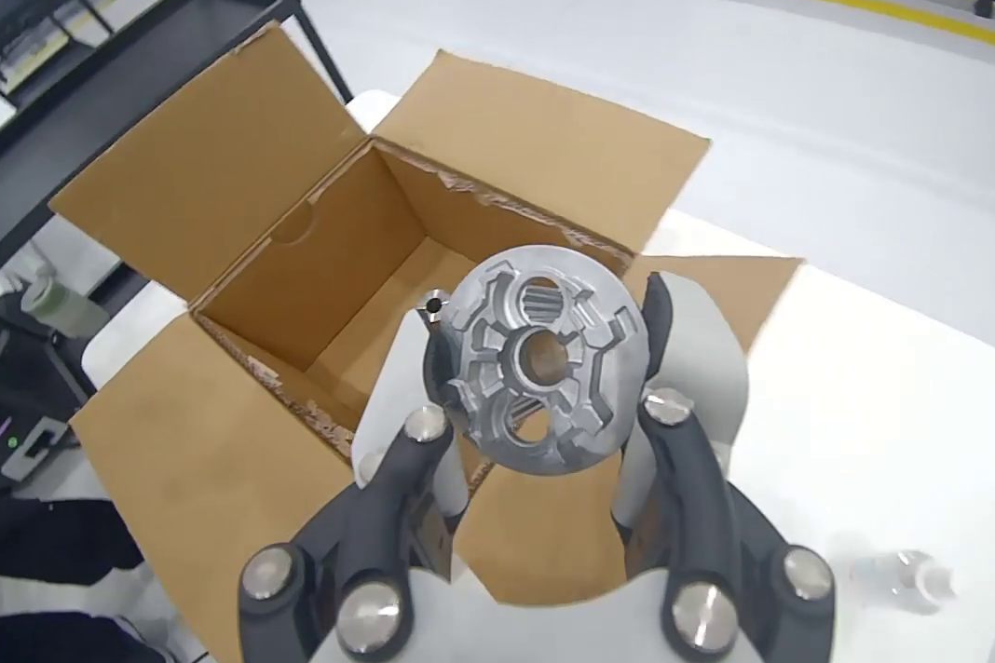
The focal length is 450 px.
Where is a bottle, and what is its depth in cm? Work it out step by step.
Pixel: (901, 578)
Edges: (902, 550), (902, 608)
Size in pixels = 608 - 550 = 58 px
True size ~ 3.6 cm
Depth = focal length * true size / size in pixels = 450 * 3.6 / 58 = 27.9 cm
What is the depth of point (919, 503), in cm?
36.8
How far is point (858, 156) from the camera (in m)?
1.39
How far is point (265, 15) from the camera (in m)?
0.72
